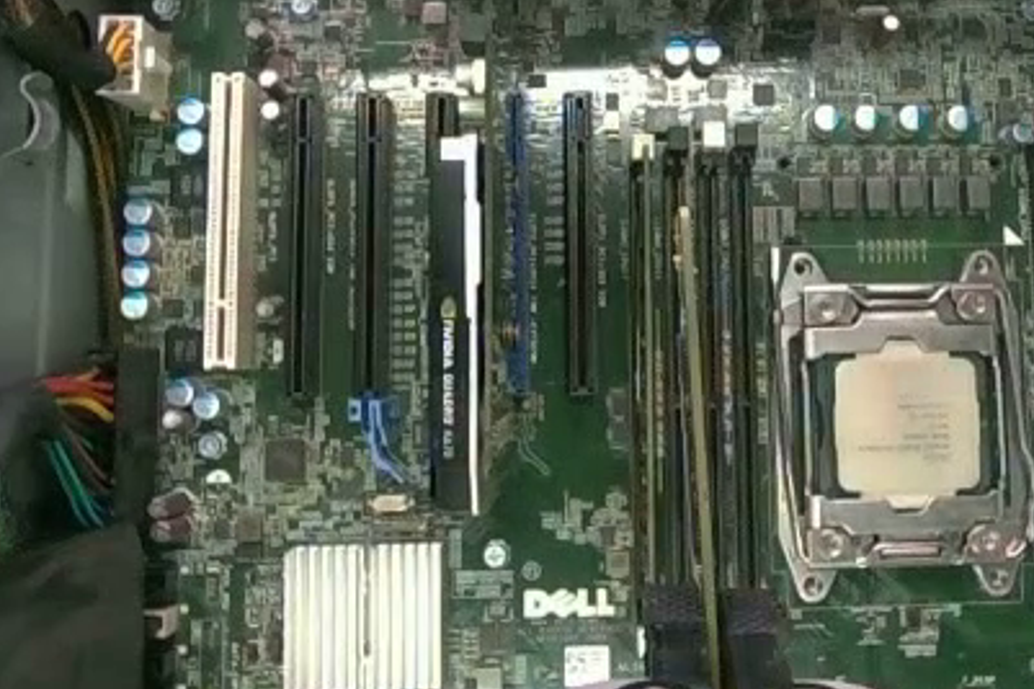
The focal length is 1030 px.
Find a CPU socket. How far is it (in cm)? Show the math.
Position in the image: (898, 409)
Edges: (898, 284), (906, 565)
Size in the image = √((906 − 898)² + (565 − 284)²) = 281 px
Physical size ≈ 8.3 cm
Distance from the camera = focal length × physical size / size in the image = 1030 × 8.3 / 281 = 30.4 cm
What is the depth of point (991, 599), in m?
0.304
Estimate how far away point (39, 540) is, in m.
0.241
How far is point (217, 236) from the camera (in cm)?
29.0
